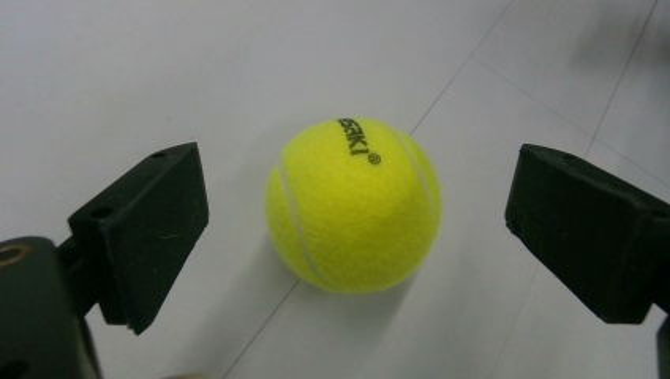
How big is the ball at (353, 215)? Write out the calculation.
Real size: about 5.8 cm
Edge pixels: (353, 117), (353, 292)
Size in pixels = 292 - 117 = 175 px
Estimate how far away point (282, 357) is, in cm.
13.6
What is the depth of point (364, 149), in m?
0.105
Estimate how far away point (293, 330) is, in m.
0.141
